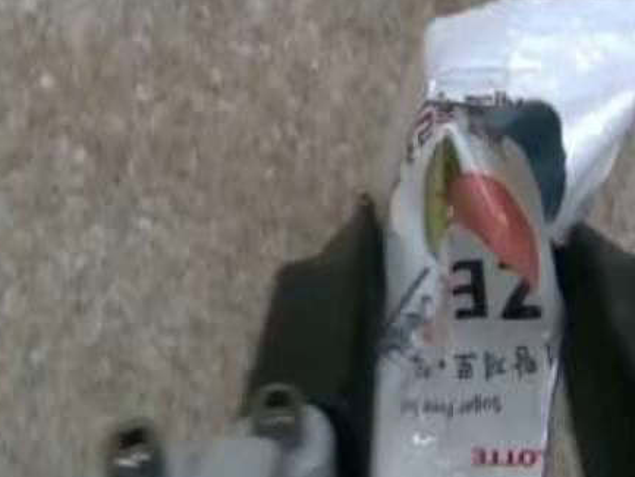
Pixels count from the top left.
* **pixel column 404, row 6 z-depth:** 13.9 centimetres
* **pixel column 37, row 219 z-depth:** 14.4 centimetres
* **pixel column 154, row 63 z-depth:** 14.4 centimetres
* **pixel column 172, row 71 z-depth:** 14.3 centimetres
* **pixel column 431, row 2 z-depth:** 13.9 centimetres
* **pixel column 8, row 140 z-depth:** 14.6 centimetres
